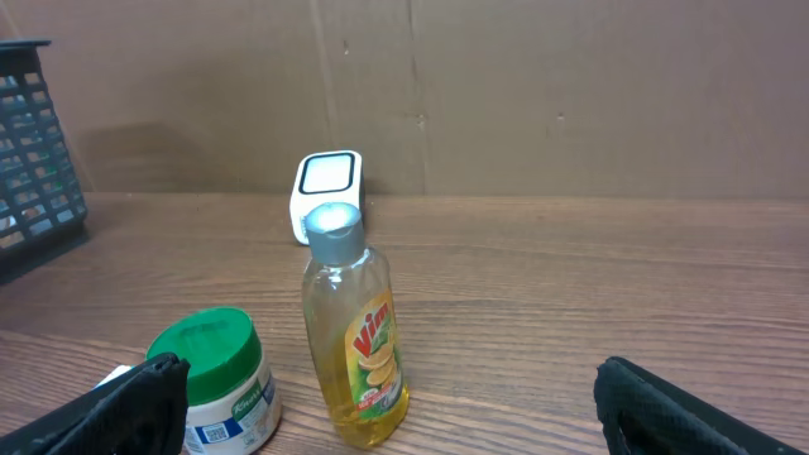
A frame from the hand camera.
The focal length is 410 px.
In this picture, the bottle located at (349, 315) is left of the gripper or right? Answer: Left
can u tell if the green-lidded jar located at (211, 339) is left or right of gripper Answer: Left
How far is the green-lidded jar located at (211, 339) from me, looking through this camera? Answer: 10.0 inches
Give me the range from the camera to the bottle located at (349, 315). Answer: 8.8 inches
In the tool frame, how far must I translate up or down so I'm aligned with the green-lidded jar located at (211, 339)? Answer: Down 3.9 inches
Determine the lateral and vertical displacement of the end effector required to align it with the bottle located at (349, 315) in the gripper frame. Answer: Left 1.1 inches and down 2.6 inches
